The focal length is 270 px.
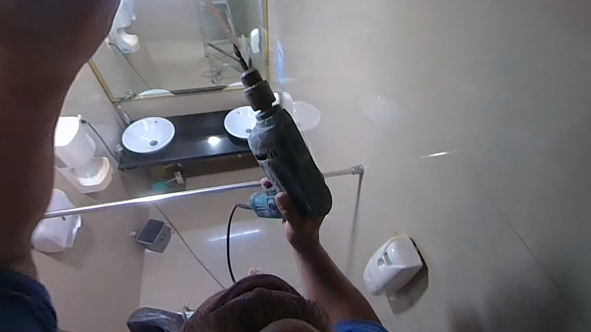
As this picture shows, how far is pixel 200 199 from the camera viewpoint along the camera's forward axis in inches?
102.49

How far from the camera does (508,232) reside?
1.439ft

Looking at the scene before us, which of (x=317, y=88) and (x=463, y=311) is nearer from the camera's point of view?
(x=463, y=311)

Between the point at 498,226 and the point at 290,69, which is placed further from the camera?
the point at 290,69

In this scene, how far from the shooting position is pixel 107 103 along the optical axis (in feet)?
7.633

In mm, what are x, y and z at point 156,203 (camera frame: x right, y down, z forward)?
(-1263, 341, 2491)

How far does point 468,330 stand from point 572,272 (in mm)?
292

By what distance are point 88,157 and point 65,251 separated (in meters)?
0.555

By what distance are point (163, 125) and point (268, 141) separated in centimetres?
245.8

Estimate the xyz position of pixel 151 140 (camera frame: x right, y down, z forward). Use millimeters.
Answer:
(-1299, -233, 2471)

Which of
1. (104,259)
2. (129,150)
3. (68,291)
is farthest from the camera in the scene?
(129,150)

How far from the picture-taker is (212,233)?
2577 millimetres

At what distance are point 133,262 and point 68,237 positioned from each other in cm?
105.4

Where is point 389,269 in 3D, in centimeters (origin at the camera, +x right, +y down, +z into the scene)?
(22.2, 24.5, 64.9)

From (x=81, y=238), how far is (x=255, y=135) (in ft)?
7.900

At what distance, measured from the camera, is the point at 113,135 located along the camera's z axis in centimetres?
242.8

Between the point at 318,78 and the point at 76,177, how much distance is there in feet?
6.323

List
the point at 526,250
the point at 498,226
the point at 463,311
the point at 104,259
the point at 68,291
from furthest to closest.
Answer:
the point at 104,259 > the point at 68,291 > the point at 463,311 > the point at 498,226 > the point at 526,250

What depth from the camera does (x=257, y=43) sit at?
270.6 centimetres

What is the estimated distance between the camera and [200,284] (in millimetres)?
2518

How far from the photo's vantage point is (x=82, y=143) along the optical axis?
5.198 feet

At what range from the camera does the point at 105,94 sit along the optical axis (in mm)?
2298

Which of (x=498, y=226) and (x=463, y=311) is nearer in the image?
(x=498, y=226)
